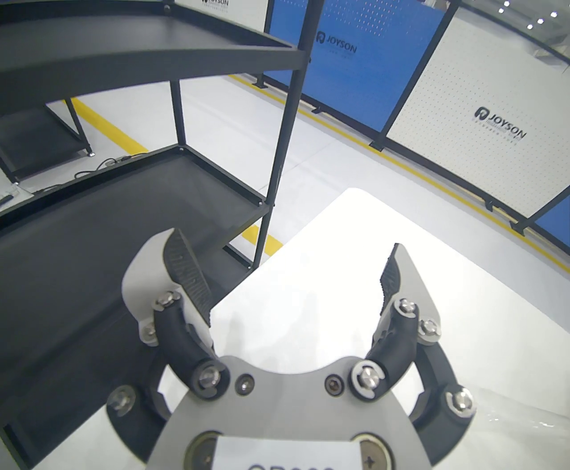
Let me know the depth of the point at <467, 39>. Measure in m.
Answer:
1.302 meters
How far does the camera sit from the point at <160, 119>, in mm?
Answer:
1411 millimeters
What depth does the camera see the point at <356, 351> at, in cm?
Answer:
20.4 centimeters
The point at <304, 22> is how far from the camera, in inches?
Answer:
12.4 inches
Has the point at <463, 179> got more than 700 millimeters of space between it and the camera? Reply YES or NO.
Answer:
YES
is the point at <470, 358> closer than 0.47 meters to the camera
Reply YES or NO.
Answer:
YES
